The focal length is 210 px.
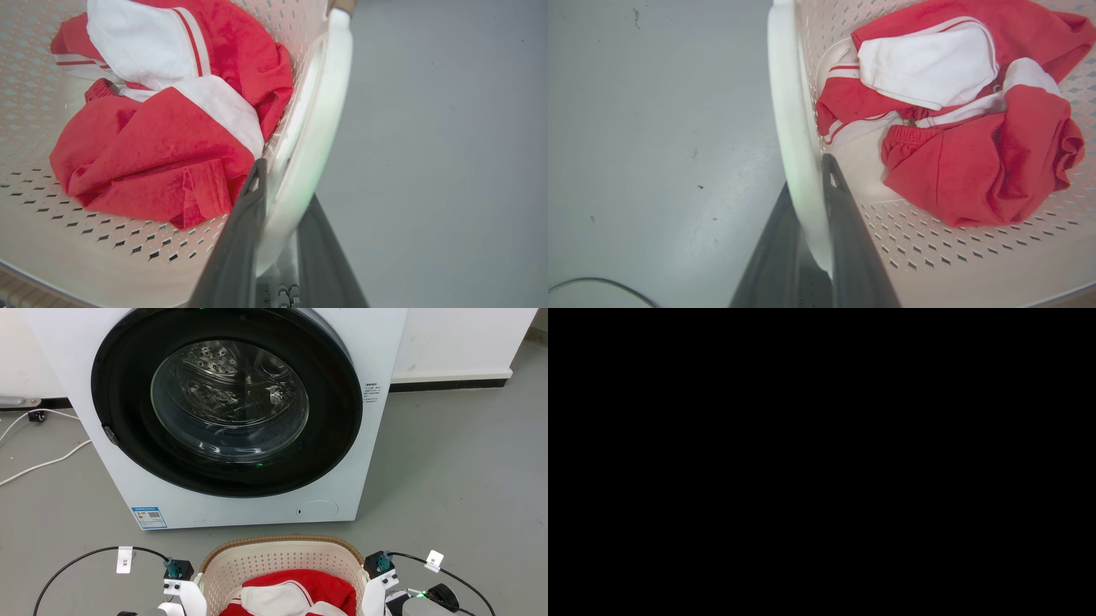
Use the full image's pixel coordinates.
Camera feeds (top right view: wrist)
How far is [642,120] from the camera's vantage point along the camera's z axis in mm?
330

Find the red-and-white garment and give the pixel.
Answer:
(976, 162)

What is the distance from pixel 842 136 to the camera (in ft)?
0.823
